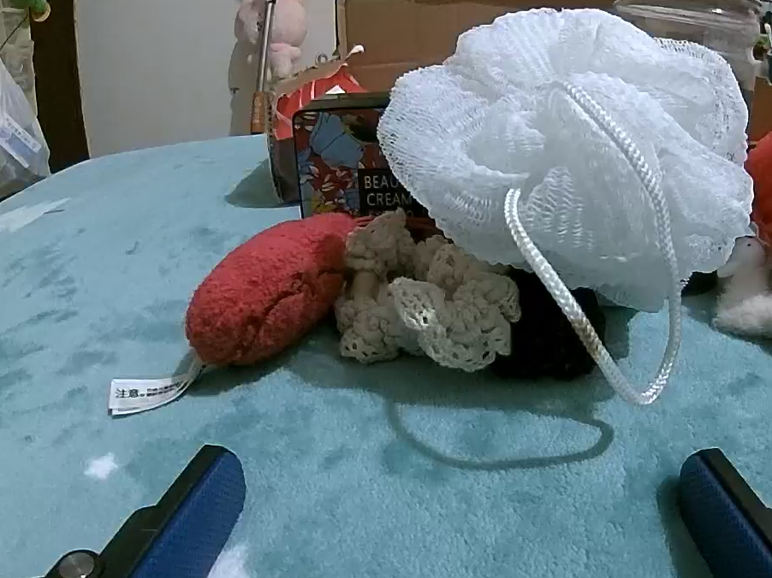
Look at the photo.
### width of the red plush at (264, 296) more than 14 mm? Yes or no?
yes

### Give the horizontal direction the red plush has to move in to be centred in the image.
right

